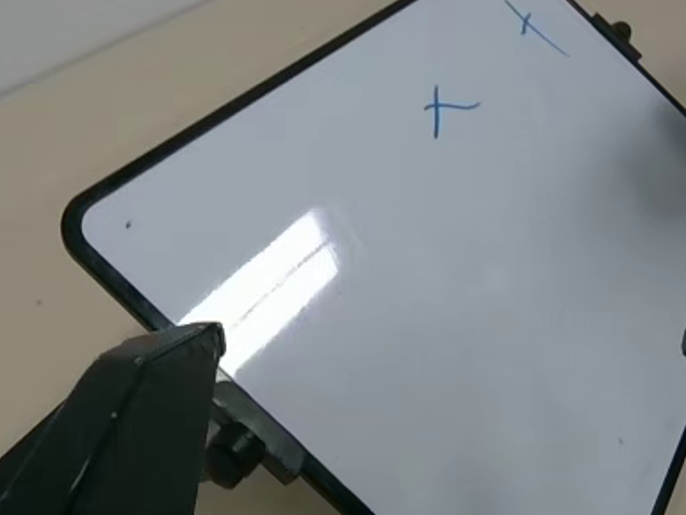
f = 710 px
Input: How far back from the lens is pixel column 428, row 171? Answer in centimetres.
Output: Its depth is about 26.1 centimetres.
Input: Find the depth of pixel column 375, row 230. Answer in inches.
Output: About 9.4 inches from the camera.
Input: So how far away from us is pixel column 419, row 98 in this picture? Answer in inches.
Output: The camera is 10.9 inches from pixel column 419, row 98.
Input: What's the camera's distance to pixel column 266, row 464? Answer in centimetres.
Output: Somewhere near 18.8 centimetres.
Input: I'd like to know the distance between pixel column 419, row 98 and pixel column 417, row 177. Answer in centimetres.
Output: Looks like 3.9 centimetres.
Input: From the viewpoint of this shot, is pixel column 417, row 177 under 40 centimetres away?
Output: Yes
